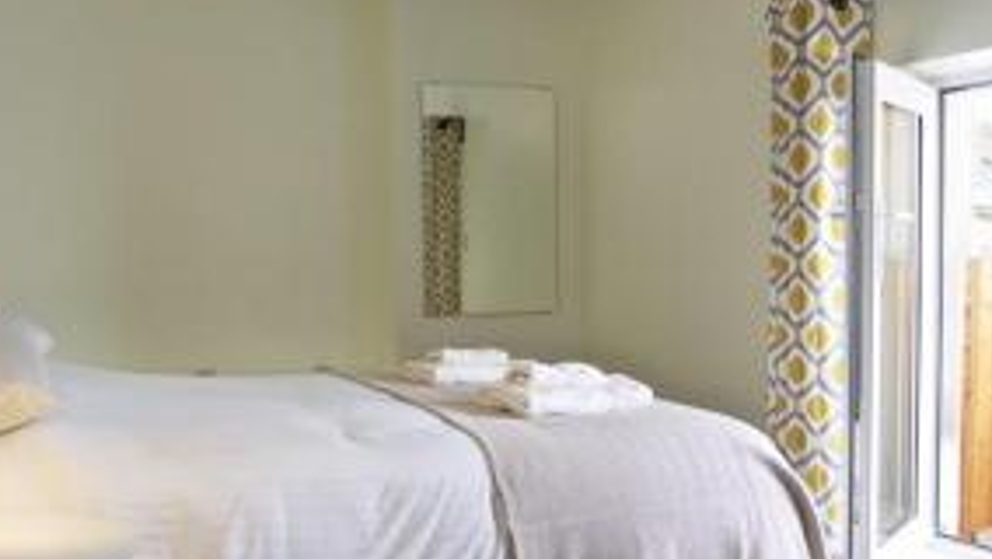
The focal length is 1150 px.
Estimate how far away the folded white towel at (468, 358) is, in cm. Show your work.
Edges: (425, 356), (510, 357)
Physical span ≈ 27.3 cm
Span in the image = √((510 - 425)² + (357 - 356)²) = 85 px
Distance = focal length × physical span / span in the image = 1150 × 27.3 / 85 = 369.4 cm
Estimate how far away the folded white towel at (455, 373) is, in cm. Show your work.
Edges: (400, 371), (504, 378)
Physical span ≈ 32.7 cm
Span in the image = √((504 - 400)² + (378 - 371)²) = 104 px
Distance = focal length × physical span / span in the image = 1150 × 32.7 / 104 = 361.6 cm
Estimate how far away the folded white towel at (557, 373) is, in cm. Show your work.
Edges: (509, 371), (606, 374)
Physical span ≈ 26.1 cm
Span in the image = √((606 - 509)² + (374 - 371)²) = 97 px
Distance = focal length × physical span / span in the image = 1150 × 26.1 / 97 = 309.4 cm
